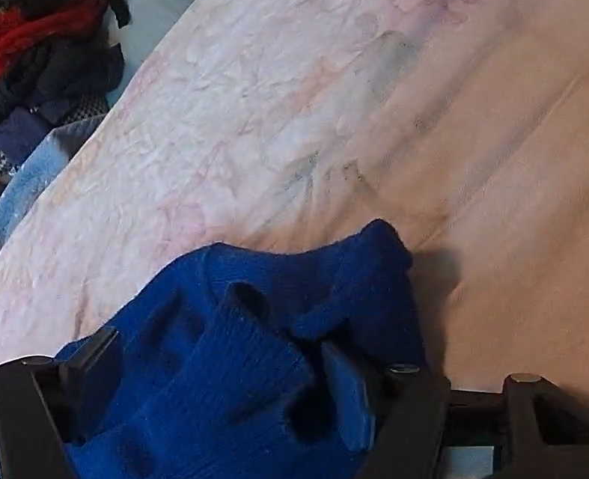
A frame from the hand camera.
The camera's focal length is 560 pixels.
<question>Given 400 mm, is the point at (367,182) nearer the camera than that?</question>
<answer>yes</answer>
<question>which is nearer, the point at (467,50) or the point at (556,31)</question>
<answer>the point at (556,31)</answer>
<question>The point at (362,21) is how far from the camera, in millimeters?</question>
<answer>about 256 mm</answer>
